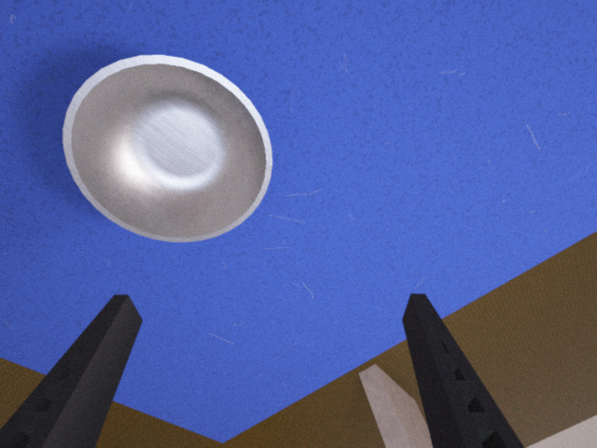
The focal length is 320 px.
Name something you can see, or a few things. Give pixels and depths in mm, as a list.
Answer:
- bowl (167, 148): 172 mm

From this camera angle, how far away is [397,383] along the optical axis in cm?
210.7

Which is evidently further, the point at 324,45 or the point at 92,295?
the point at 92,295

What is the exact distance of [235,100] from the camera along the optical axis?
5.81 inches

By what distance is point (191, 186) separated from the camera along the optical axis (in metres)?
0.185

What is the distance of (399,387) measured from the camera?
2.102m

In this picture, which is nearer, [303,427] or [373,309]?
[373,309]

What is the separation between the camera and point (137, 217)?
0.169 m

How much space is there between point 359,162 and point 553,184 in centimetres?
15.8

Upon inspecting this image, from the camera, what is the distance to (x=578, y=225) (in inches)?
10.77

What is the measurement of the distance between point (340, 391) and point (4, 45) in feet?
7.316

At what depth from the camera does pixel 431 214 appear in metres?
0.236

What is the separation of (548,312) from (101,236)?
2.490 m

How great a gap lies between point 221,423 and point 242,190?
27.9cm

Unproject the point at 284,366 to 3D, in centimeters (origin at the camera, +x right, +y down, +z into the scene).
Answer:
(-1.3, 13.3, 30.3)

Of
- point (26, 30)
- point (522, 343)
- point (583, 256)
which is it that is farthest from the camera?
point (522, 343)

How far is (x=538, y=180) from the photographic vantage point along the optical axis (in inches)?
9.37

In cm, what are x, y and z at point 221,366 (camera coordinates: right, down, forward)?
(-6.8, 12.5, 28.6)
